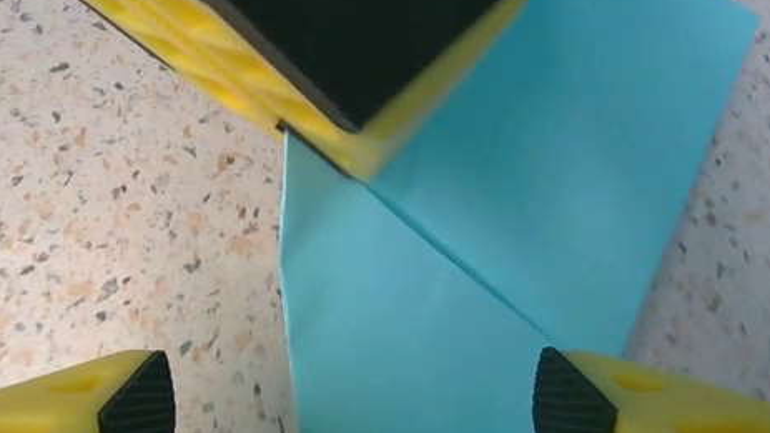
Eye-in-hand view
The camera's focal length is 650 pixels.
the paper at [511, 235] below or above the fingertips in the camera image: Above.
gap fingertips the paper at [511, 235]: 3 in.
